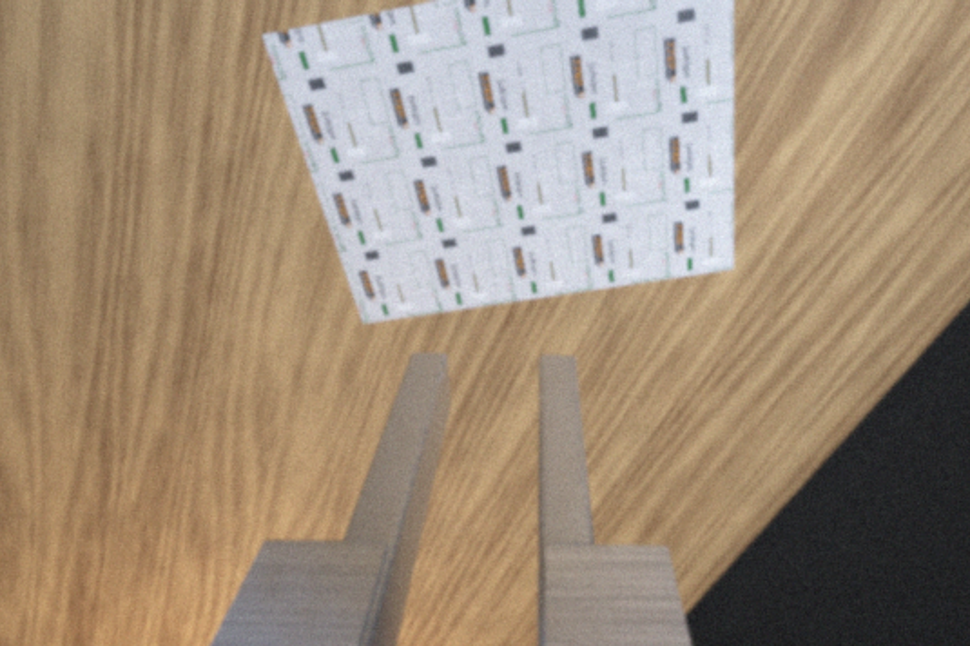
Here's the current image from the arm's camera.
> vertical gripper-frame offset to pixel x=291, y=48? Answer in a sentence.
Shift 5.8 centimetres up to line up.
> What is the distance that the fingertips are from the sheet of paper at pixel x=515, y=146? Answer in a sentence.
The sheet of paper at pixel x=515, y=146 is 27.9 centimetres away.
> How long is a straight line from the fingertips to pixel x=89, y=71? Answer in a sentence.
I estimate 40.4 centimetres.
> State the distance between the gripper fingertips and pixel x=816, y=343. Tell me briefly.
Around 39.5 centimetres, I'd say.
